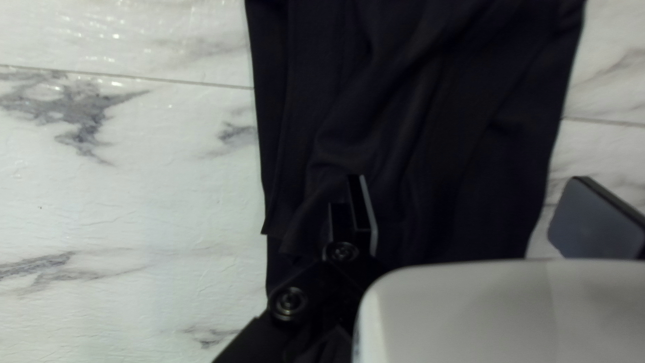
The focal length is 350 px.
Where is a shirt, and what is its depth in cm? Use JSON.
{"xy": [430, 121], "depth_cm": 19.0}
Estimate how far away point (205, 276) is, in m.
0.260
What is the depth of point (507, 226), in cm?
23.7
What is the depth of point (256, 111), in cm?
20.7
